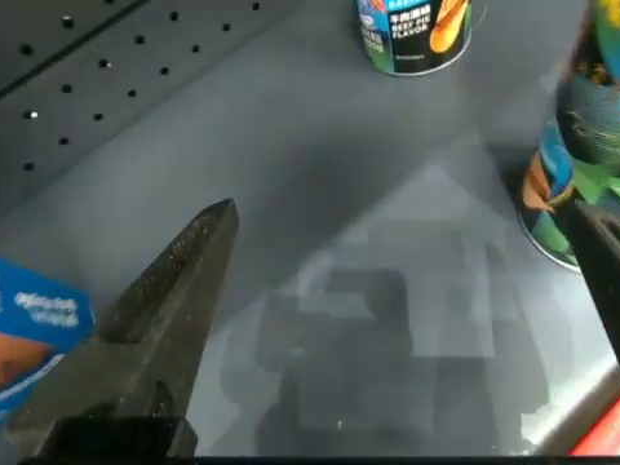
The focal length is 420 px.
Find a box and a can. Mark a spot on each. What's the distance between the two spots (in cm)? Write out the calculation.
Box: at (22, 315), depth ≈ 16.8 cm
Can: at (415, 30), depth ≈ 22.1 cm
Difference in the image plane ≈ 21.7 cm
Depth difference = 22.1 - 16.8 = 5.3 cm
Distance = sqrt(difference in the image plane^2 + depth difference^2) = sqrt(21.7^2 + 5.3^2) = 22.3 cm
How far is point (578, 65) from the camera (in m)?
0.110
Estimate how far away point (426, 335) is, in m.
0.181
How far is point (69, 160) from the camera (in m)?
0.261
